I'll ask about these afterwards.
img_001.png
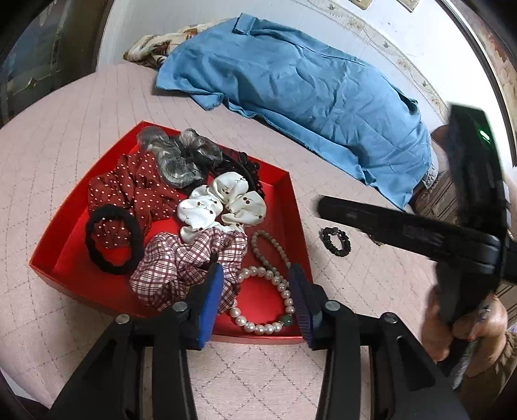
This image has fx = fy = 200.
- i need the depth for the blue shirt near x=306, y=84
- about 17.7 in
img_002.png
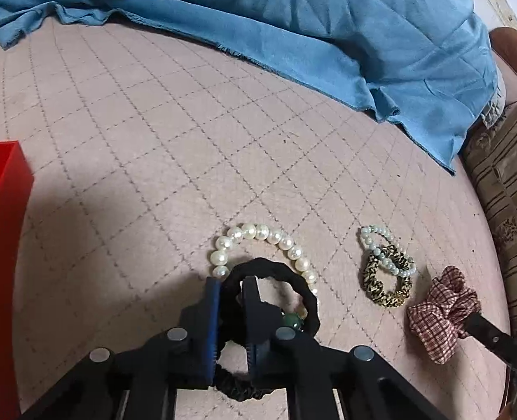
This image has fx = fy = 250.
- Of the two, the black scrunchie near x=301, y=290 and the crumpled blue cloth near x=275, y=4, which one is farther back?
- the crumpled blue cloth
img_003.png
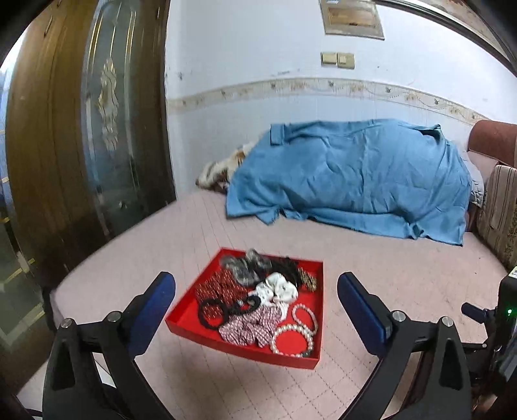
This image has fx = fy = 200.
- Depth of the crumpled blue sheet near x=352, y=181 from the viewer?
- about 23.6 in
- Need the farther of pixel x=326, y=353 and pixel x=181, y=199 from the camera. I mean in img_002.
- pixel x=181, y=199
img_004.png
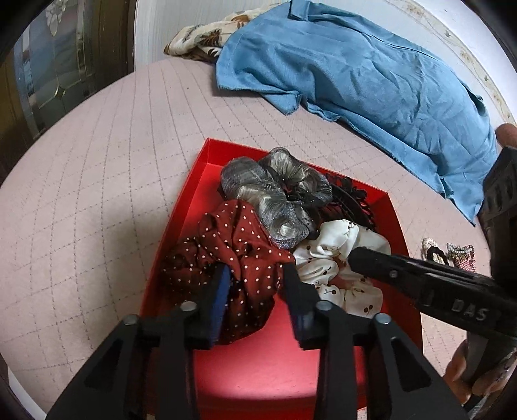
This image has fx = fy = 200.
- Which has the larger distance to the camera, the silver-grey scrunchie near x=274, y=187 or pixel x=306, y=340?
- the silver-grey scrunchie near x=274, y=187
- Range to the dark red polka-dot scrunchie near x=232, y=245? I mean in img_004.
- about 4.7 in
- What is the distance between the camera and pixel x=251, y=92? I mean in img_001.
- about 18.1 in
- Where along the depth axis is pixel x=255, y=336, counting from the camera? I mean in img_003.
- about 9.6 in
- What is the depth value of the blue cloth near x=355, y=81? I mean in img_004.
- about 12.9 in
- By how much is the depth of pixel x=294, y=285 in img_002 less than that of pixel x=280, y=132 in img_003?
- 29.8 in
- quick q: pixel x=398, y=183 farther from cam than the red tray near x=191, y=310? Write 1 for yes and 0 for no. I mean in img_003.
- 1
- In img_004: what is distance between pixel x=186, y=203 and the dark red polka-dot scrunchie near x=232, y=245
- about 2.8 in
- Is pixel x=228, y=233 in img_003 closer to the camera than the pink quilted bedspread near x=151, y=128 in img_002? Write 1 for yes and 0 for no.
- 0
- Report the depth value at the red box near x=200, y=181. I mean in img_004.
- about 7.8 in
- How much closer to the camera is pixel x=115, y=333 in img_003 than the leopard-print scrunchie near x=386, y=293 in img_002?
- 5.2 in
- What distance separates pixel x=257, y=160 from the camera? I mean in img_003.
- about 32.4 in
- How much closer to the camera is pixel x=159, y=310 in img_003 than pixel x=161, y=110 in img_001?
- 9.7 in
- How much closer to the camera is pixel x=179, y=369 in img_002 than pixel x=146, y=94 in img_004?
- 9.4 in
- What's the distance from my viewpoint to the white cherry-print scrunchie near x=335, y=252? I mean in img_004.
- about 5.5 in
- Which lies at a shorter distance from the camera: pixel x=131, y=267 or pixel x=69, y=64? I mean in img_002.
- pixel x=131, y=267
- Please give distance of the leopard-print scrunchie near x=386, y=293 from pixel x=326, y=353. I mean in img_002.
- about 5.6 in
